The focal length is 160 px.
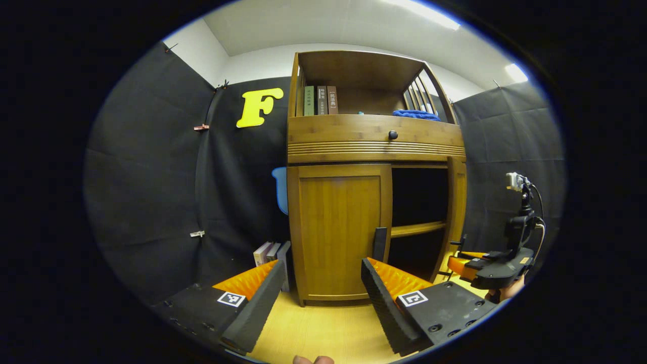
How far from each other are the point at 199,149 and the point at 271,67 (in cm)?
92.1

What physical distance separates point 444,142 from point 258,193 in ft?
2.956

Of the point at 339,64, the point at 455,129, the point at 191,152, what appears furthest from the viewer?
the point at 191,152

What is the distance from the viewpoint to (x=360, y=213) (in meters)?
0.418

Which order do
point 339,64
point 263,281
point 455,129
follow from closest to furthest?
point 263,281
point 455,129
point 339,64

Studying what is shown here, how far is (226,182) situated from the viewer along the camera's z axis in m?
0.841

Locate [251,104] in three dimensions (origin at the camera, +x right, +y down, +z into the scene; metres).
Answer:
(-0.464, -0.595, 0.859)

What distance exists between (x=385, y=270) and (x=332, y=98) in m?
0.751

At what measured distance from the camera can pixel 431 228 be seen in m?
0.415

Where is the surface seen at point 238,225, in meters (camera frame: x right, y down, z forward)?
(-0.507, 0.279, 0.851)

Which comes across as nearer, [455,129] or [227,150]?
[455,129]

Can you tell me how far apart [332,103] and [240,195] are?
742 millimetres

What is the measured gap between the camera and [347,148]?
16.12 inches

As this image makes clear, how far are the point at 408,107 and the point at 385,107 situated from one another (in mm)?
143

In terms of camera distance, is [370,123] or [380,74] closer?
[370,123]

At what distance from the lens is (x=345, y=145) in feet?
1.345

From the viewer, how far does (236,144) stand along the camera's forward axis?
0.848m

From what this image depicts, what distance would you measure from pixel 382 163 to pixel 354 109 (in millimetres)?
561

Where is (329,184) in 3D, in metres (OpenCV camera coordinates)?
(0.017, -0.002, 0.419)

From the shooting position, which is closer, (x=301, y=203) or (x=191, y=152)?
(x=301, y=203)

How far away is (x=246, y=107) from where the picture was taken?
33.63 inches

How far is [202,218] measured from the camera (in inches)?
30.52

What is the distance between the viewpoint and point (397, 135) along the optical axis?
0.379 m
